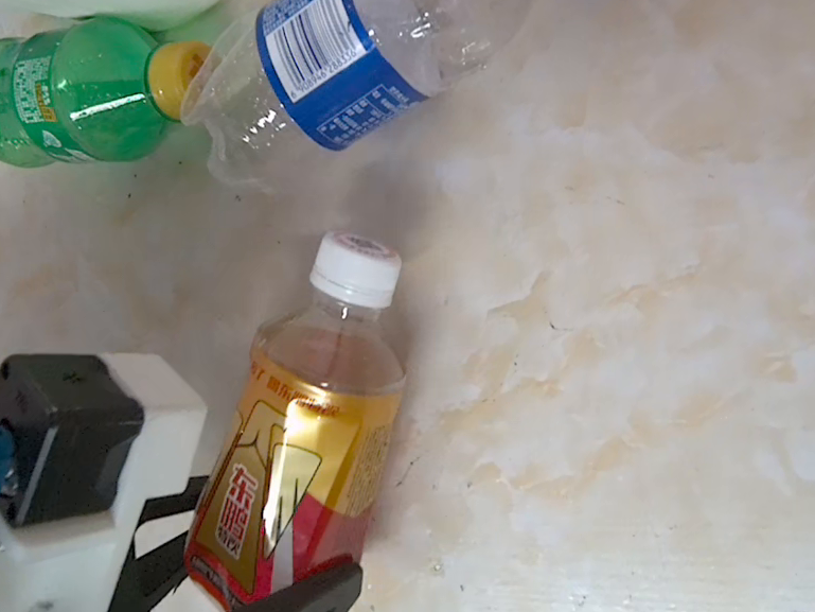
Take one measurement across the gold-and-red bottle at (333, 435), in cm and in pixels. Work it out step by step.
True span ≈ 5.4 cm
Endpoints: (240, 404), (386, 453)
Apparent span = √((386 - 240)² + (453 - 404)²) = 154 px
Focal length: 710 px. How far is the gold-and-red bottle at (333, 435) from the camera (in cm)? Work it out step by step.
Distance = focal length × true span / apparent span = 710 × 5.4 / 154 = 24.9 cm
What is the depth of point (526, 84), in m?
0.261
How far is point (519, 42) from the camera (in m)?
0.262
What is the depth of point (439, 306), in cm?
28.1
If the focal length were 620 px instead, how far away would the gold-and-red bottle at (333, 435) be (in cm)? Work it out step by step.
Distance = focal length × true span / apparent span = 620 × 5.4 / 154 = 21.7 cm
